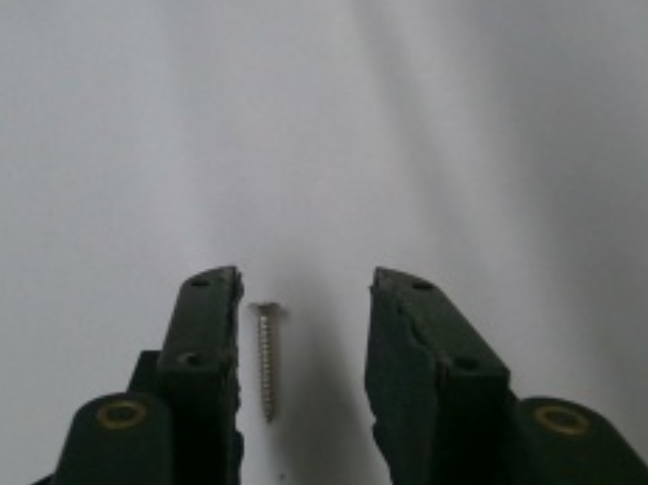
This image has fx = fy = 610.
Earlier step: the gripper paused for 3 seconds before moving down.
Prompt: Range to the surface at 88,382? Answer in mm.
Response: approximately 130 mm

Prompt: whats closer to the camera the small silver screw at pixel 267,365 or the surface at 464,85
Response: the small silver screw at pixel 267,365

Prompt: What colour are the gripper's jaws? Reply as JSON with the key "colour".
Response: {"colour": "black"}

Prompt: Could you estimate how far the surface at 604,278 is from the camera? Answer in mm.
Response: approximately 141 mm

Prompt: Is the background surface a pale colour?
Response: Yes, it is.

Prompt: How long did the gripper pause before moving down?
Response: 3 seconds

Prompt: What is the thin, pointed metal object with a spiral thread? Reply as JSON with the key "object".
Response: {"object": "screw"}

